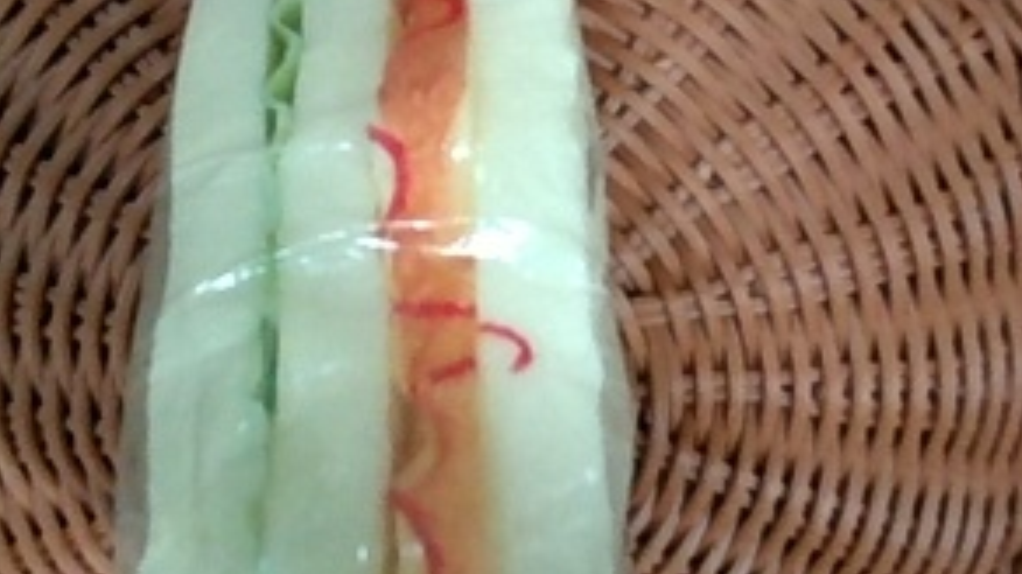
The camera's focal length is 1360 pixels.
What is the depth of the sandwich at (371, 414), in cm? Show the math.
Actual size: about 5.7 cm
Endpoints: (131, 414), (628, 414)
Size in the image = 628 - 131 = 497 px
Depth = focal length * actual size / size in the image = 1360 * 5.7 / 497 = 15.6 cm
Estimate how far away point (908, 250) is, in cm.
22.1
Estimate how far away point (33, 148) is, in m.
0.213
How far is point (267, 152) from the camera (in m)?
0.159
